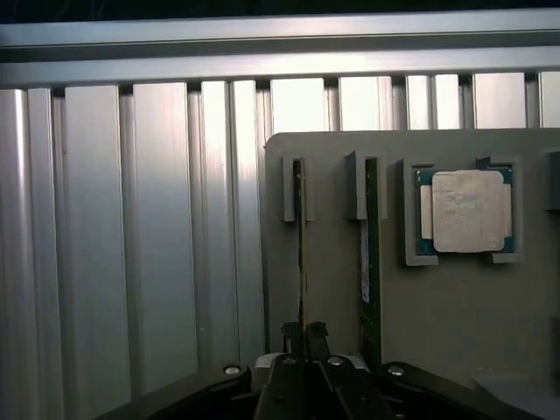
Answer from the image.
Question: From this vantage point, how far off is the surface at x=198, y=106 (centimetres)?
Answer: 20.4

Question: Report the point-to-point distance between the grey holder plate at x=332, y=290 and the surface at x=425, y=37. (in centimetres)
Answer: 15.9

Question: The square silver processor chip at x=463, y=210 is how far from the camera (centimetres)?
Answer: 18.0

Question: Which object has the greater depth, the surface at x=34, y=124 or the surface at x=377, y=241?
Answer: surface at x=34, y=124

